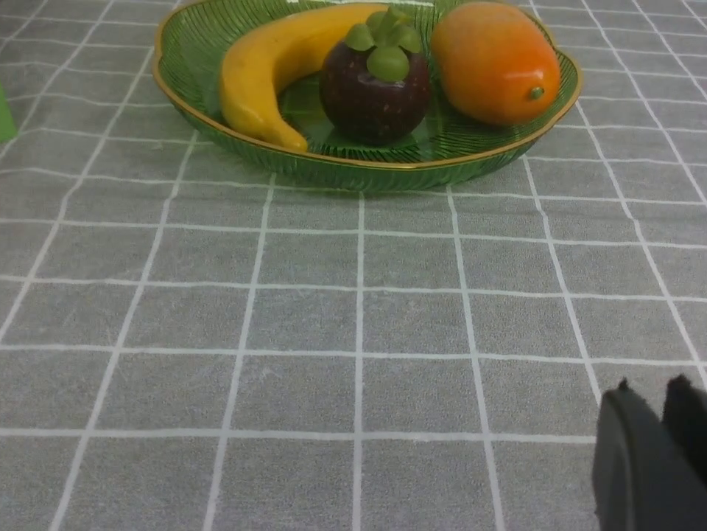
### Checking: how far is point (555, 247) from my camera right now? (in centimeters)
33.4

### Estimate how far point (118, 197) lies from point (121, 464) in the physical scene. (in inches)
6.3

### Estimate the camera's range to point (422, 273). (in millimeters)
317

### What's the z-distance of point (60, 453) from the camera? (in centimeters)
24.3

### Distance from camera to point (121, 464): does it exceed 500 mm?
No.

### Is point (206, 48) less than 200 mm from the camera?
No.

